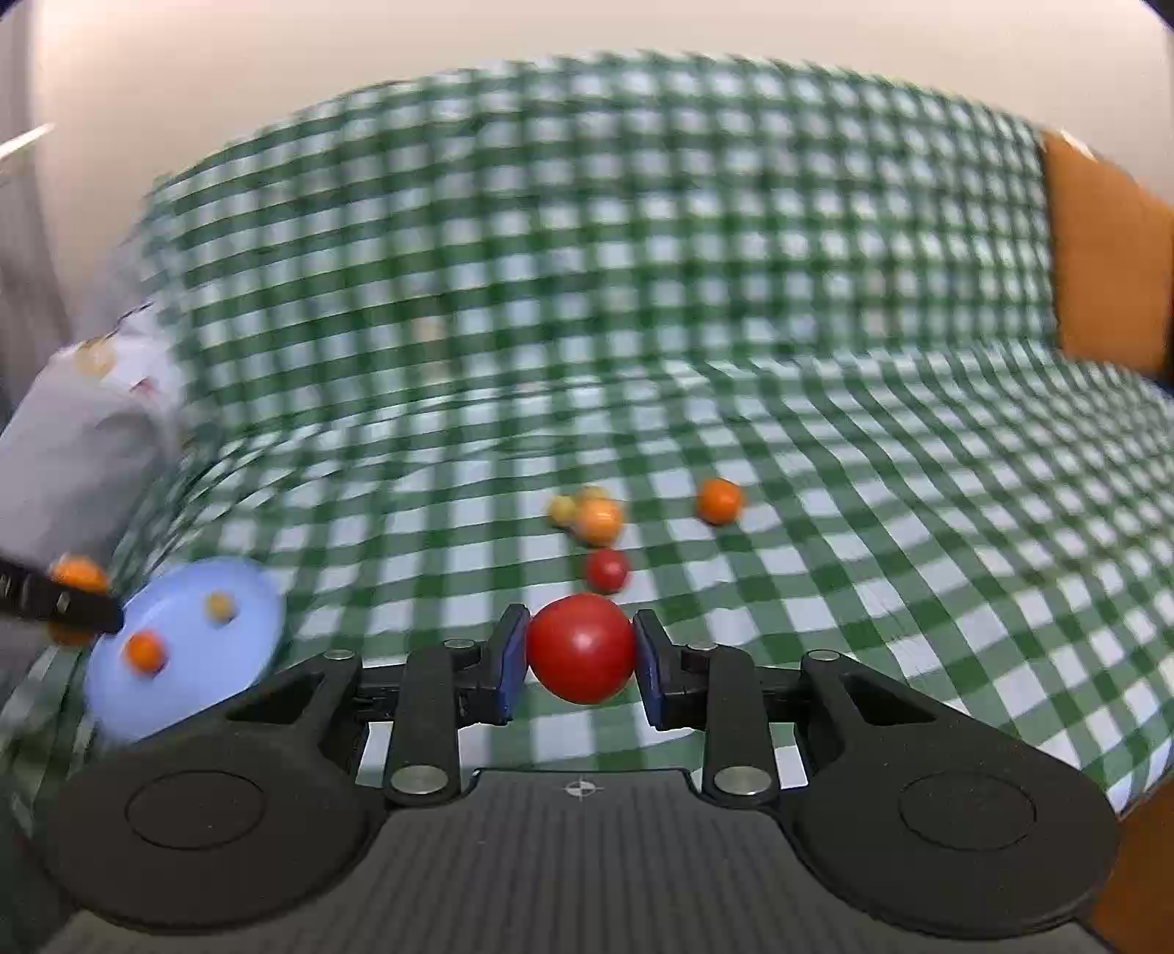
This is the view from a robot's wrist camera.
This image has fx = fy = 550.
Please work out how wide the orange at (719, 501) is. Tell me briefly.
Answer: Around 3.6 centimetres across.
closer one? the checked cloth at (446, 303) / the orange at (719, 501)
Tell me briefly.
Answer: The orange is closest.
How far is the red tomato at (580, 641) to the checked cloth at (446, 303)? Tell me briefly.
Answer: Estimated: 59.4 centimetres.
